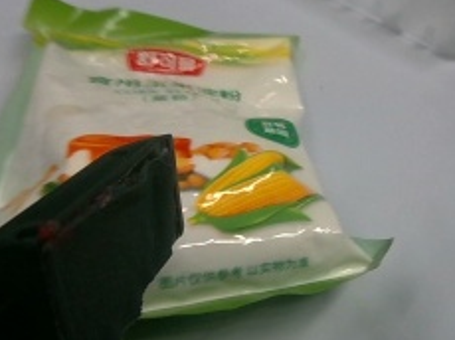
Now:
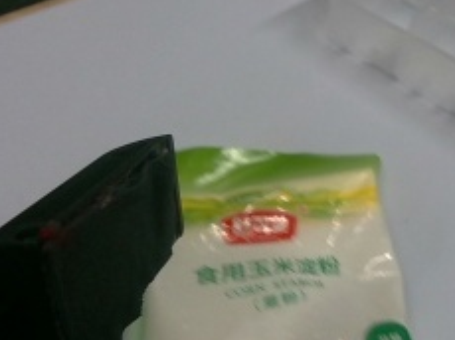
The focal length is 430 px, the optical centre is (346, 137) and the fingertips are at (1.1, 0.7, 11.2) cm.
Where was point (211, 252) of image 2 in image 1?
[110, 71]
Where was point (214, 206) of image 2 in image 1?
[122, 44]
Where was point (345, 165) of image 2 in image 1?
[262, 36]
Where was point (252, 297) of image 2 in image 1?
[142, 95]
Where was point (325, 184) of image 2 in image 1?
[238, 42]
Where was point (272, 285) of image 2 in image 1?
[164, 91]
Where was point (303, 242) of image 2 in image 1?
[209, 78]
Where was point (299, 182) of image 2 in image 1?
[212, 39]
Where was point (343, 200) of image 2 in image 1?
[254, 54]
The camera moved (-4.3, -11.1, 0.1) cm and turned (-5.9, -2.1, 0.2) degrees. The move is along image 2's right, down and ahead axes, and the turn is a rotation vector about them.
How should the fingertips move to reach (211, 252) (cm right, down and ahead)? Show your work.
Match in image 1: (110, 71)
Lens distortion: small
Corrected for the turn = (110, 71) rotated by (5.9, 2.1, -0.2) degrees = (125, 27)
Parallax in y = 27 - 252 = -225 px
Pixels from centre = 27 - 137 = -110 px
Depth = (focal length × move down - pixels from centre × move ahead) / parallax = (430 × (-11.1) - (-110) × 0.1) / (-225) = (-4773 - (-11)) / (-225) = -4762 / (-225) = 21.2 cm
Right of the camera = (x - centre x) × depth / focal length = (211 - 346) × 21.2 / 430 = -6.7 cm
Down from the camera = (y - centre y) × depth / focal length = (252 - 137) × 21.2 / 430 = 5.7 cm
Offset = (right, down, depth) - fingertips = (-6.7, 5.7, 21.2) - (1.1, 0.7, 11.2) = (-7.8, 5.0, 10.0) cm
Would the fingertips close on that exact spot? no
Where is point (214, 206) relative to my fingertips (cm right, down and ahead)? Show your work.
Match in image 1: (122, 44)
Lens distortion: small
Corrected for the turn = (122, 44) rotated by (5.9, 2.1, -0.2) degrees = (135, -1)
Parallax in y = -1 - 206 = -207 px
Pixels from centre = -1 - 137 = -138 px
Depth = (focal length × move down - pixels from centre × move ahead) / parallax = (430 × (-11.1) - (-138) × 0.1) / (-207) = (-4773 - (-13.8)) / (-207) = -4759.2 / (-207) = 23.0 cm
Right of the camera = (x - centre x) × depth / focal length = (214 - 346) × 23.0 / 430 = -7.1 cm
Down from the camera = (y - centre y) × depth / focal length = (206 - 137) × 23.0 / 430 = 3.7 cm
Offset = (right, down, depth) - fingertips = (-7.1, 3.7, 23.0) - (1.1, 0.7, 11.2) = (-8.2, 3.0, 11.8) cm
Would the fingertips close on that exact spot? no
